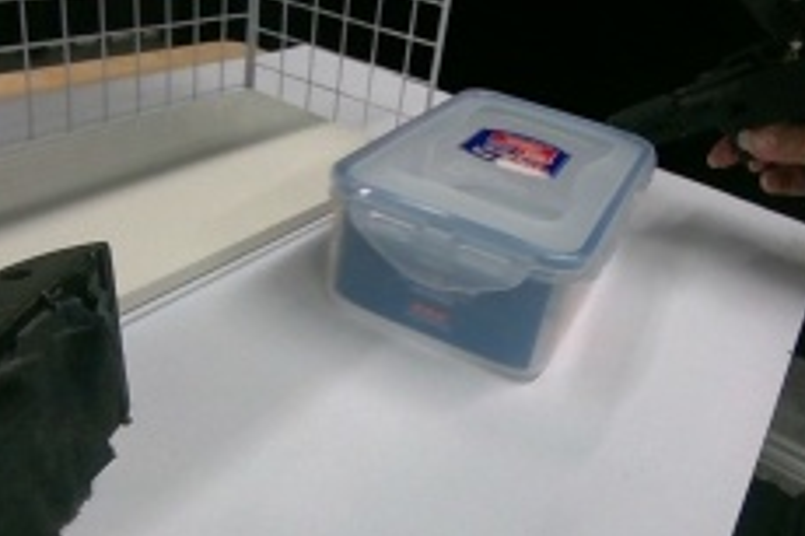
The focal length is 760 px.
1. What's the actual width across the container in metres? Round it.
0.13
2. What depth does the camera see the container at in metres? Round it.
0.32
